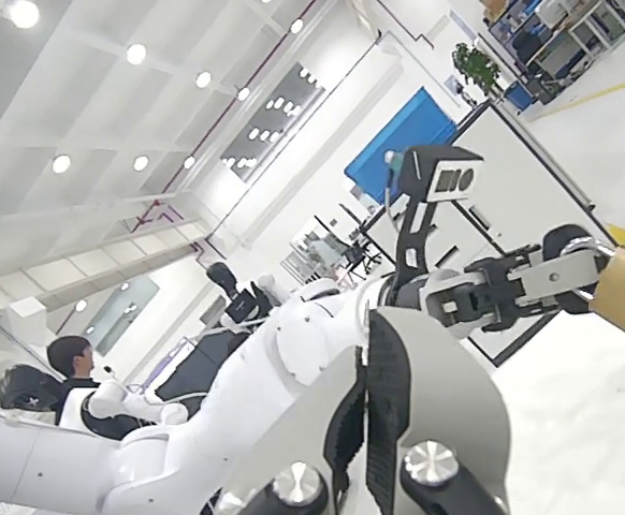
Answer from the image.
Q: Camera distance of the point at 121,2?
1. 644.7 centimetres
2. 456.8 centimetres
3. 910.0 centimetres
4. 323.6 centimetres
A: 2. 456.8 centimetres
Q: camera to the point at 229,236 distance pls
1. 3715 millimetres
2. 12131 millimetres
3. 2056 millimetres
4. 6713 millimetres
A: 4. 6713 millimetres
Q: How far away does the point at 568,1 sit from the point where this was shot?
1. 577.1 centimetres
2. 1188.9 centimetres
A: 1. 577.1 centimetres
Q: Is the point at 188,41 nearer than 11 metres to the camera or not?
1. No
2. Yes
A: 2. Yes
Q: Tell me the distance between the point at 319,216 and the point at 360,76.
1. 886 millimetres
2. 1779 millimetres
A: 2. 1779 millimetres
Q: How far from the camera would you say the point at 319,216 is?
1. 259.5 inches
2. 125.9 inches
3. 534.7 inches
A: 1. 259.5 inches
